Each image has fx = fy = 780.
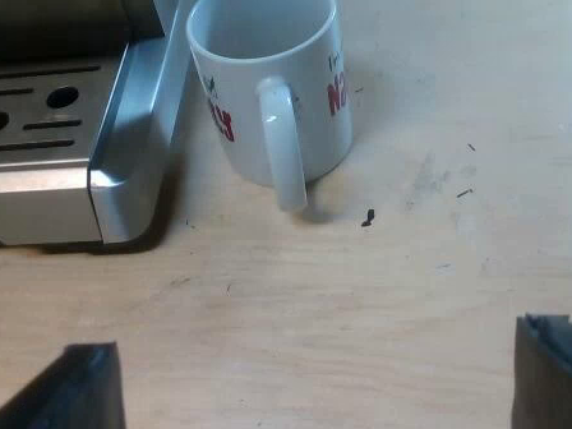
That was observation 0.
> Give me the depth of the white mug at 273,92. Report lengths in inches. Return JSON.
{"estimate_in": 15.3}
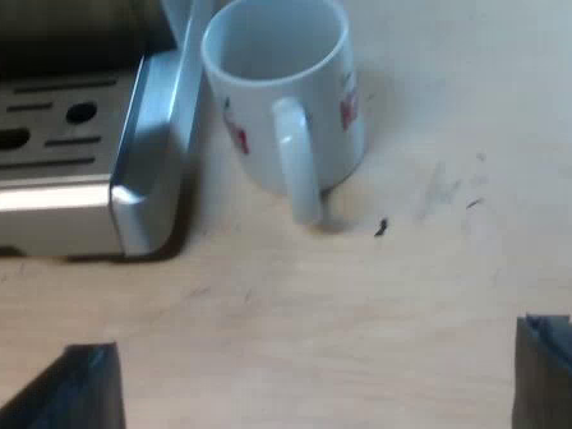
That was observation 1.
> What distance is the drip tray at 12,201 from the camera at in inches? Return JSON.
{"estimate_in": 17.0}
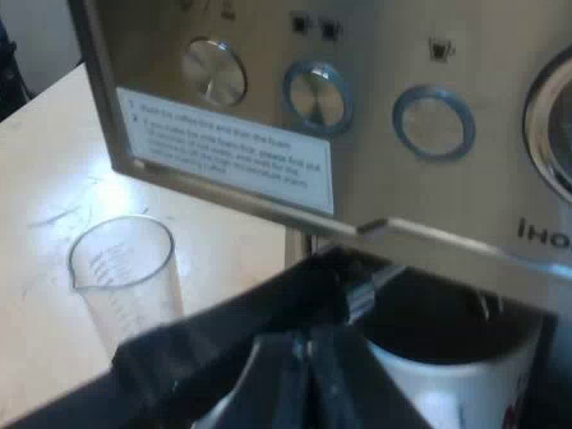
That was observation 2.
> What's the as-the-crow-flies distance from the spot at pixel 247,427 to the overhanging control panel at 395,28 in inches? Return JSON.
{"estimate_in": 4.4}
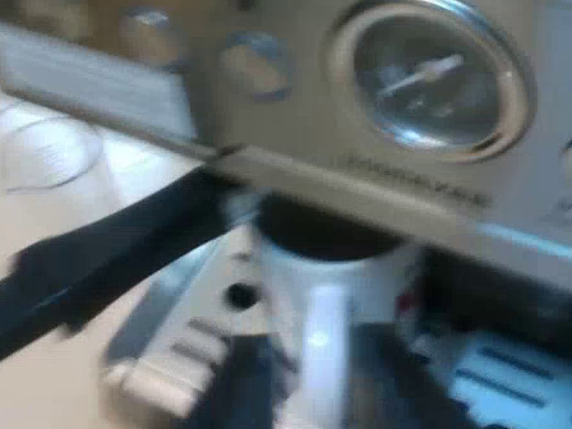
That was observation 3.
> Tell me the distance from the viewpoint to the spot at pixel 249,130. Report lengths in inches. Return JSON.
{"estimate_in": 8.6}
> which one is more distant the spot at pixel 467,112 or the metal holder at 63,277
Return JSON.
{"estimate": "metal holder at 63,277"}
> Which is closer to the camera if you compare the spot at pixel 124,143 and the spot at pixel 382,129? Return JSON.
{"estimate": "spot at pixel 382,129"}
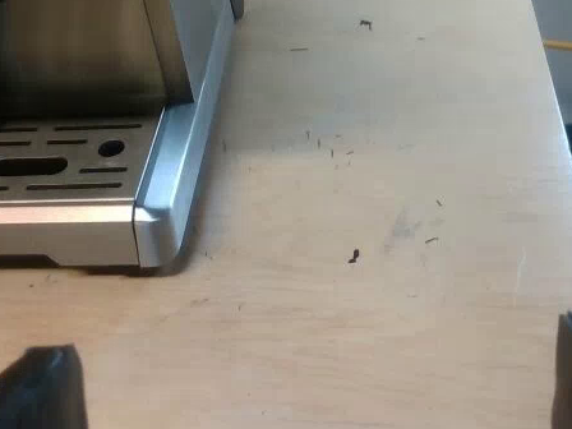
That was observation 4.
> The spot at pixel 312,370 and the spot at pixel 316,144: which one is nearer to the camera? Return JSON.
{"estimate": "spot at pixel 312,370"}
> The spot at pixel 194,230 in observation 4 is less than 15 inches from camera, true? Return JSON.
{"estimate": false}
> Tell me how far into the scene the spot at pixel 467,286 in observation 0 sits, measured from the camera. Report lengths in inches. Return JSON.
{"estimate_in": 15.5}
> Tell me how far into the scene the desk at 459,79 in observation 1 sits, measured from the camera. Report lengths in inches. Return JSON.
{"estimate_in": 20.1}
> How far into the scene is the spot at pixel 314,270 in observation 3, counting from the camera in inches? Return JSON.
{"estimate_in": 12.0}
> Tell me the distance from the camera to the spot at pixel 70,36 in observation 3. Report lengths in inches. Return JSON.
{"estimate_in": 8.8}
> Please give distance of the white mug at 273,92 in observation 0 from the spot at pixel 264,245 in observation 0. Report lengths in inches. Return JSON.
{"estimate_in": 3.5}
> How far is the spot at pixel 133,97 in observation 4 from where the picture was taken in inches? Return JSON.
{"estimate_in": 23.4}
